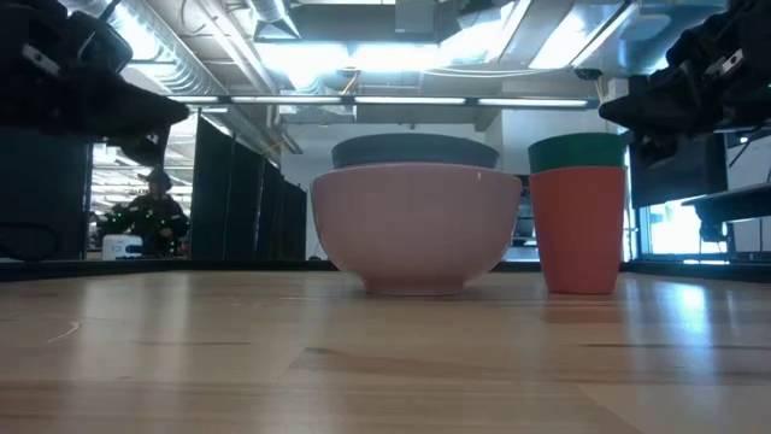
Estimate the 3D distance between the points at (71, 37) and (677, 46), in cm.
59.6
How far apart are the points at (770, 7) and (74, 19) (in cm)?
66.1
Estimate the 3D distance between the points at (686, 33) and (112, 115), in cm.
55.2
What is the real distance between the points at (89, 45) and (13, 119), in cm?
9.6
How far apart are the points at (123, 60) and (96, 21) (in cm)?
4.5
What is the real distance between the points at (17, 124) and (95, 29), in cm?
11.6
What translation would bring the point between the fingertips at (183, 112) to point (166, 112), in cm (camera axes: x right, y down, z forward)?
-1.1, 0.2, -0.7
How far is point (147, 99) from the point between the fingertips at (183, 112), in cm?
3.1
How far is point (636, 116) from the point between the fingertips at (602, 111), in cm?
3.1
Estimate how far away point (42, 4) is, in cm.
37.7
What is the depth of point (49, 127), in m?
0.36
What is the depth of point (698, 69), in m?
0.40
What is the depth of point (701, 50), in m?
0.39
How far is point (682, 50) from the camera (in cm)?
41.1
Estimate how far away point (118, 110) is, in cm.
34.6
